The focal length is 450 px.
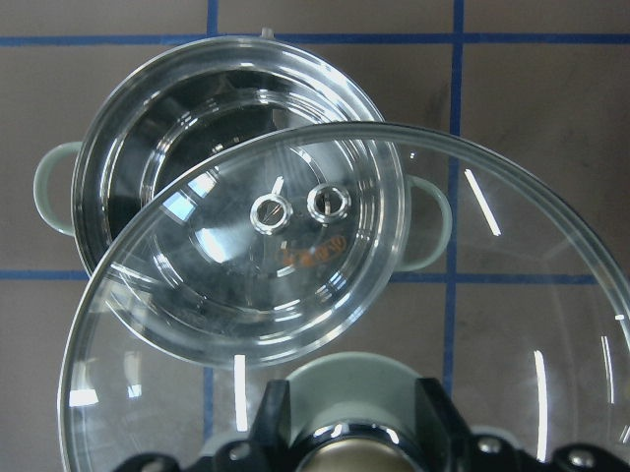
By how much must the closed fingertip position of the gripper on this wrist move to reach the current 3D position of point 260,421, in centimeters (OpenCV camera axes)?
(-2.8, -0.8, -3.4)

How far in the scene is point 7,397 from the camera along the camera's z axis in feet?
1.54

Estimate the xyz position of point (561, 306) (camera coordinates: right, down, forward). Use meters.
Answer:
(0.248, 0.076, 0.468)

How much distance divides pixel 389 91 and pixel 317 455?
0.38 meters

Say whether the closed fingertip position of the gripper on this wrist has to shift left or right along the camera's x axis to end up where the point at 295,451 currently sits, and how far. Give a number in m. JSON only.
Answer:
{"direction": "left", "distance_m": 0.018}

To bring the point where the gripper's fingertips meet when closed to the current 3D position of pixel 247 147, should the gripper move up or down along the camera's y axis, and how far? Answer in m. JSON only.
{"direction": "up", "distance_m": 0.101}

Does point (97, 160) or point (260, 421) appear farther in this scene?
point (97, 160)

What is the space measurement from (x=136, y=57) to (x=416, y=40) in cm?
27.7

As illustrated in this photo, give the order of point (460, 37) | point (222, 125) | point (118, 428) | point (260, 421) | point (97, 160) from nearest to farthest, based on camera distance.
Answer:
point (260, 421) → point (118, 428) → point (97, 160) → point (222, 125) → point (460, 37)

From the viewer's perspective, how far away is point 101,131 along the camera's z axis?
1.058ft

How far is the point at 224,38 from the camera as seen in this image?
0.32 metres

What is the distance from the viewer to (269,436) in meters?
0.12

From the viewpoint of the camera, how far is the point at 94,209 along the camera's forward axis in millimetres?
331

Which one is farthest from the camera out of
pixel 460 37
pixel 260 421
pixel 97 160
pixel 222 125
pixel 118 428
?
pixel 460 37

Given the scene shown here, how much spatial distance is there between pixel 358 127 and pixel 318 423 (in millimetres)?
145

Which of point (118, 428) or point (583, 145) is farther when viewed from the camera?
point (583, 145)

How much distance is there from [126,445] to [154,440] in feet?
0.70

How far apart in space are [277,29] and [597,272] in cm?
37.1

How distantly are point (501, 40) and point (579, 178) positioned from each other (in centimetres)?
15.5

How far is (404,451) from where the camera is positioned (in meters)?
0.13

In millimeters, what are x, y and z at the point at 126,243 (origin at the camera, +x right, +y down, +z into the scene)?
(-87, 5, 203)

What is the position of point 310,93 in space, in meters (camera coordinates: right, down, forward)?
(-0.008, -0.105, 0.343)

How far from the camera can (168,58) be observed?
0.32 m

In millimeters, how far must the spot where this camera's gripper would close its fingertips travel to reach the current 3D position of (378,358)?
18

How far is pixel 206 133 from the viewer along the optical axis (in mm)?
394

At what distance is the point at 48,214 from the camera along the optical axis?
341mm

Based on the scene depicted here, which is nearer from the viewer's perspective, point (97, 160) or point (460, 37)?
point (97, 160)
